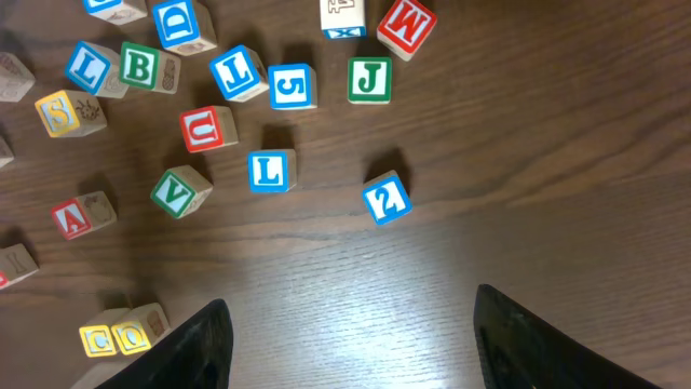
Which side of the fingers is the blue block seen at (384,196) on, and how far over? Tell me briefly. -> From here, 3.0 cm right.
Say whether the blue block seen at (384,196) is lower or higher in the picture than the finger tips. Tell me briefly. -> In the picture, the blue block seen at (384,196) appears higher than the finger tips.
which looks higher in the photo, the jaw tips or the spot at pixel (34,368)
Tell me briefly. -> In the photo, the jaw tips appear higher than the spot at pixel (34,368).
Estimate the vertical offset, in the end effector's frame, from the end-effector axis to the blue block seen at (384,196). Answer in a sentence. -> Shift 3.8 cm down.
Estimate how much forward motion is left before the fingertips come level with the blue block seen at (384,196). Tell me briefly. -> The blue block seen at (384,196): 16.3 cm.
